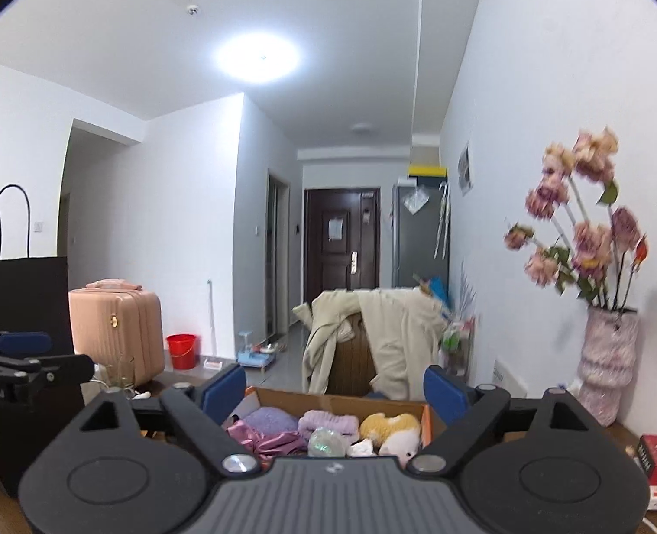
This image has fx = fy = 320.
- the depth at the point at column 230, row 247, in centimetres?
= 288.7
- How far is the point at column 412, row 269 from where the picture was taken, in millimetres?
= 3061
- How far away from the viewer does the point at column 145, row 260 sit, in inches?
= 121.2
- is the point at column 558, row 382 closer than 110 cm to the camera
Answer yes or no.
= Yes.
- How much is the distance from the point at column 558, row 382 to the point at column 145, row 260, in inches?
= 140.6
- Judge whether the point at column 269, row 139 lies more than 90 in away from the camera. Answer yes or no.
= Yes.
